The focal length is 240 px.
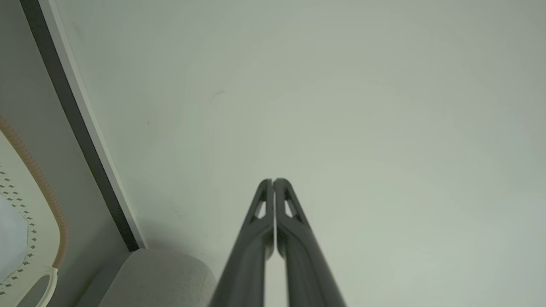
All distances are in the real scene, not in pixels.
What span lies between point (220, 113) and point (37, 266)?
1.436ft

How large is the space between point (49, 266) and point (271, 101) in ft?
1.677

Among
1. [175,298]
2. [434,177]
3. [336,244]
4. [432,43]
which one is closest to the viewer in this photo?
[432,43]

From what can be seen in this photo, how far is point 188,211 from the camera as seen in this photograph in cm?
72.8

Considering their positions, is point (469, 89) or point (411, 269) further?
point (411, 269)

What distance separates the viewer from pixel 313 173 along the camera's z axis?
2.131ft

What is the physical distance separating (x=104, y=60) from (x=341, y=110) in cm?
53.1

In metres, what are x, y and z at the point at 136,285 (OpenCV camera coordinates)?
(-0.338, 0.329, 0.568)

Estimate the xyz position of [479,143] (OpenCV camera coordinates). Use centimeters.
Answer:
(50.4, -2.6, 58.6)

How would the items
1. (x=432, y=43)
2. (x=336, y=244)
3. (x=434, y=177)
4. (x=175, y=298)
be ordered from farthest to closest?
(x=336, y=244) → (x=434, y=177) → (x=175, y=298) → (x=432, y=43)

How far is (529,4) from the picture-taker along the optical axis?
1.457ft

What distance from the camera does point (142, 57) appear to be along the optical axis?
511 mm

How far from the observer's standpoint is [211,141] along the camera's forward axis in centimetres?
60.7

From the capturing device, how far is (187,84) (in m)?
0.538

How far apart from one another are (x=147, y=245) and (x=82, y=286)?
226 mm

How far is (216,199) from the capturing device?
0.703m

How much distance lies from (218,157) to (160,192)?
0.222 m

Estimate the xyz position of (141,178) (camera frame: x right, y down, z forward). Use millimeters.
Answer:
(-371, 70, 670)

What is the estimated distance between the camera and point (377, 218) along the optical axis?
2.369 feet

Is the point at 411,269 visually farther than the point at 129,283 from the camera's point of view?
Yes

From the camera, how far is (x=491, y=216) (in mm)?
692

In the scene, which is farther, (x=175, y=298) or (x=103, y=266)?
(x=103, y=266)

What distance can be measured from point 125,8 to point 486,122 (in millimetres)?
817
